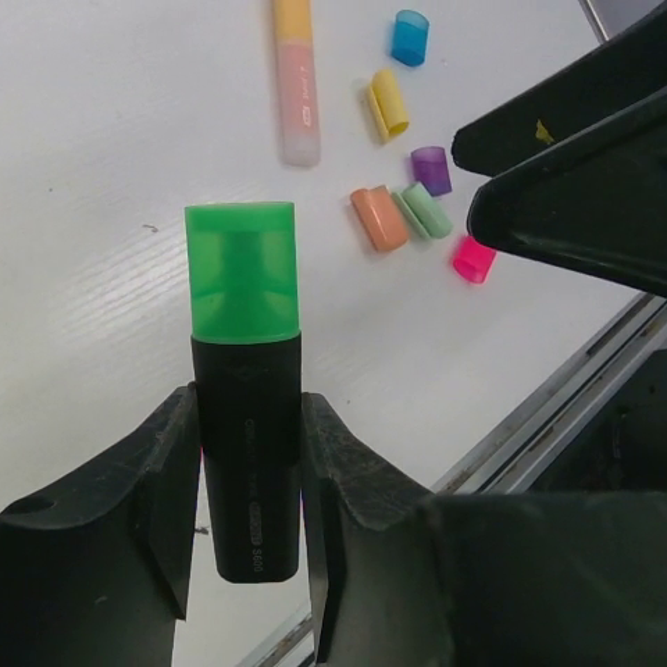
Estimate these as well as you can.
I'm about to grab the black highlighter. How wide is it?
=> 26 mm
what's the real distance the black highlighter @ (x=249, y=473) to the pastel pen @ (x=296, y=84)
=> 271 mm
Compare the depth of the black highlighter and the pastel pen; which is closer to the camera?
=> the black highlighter
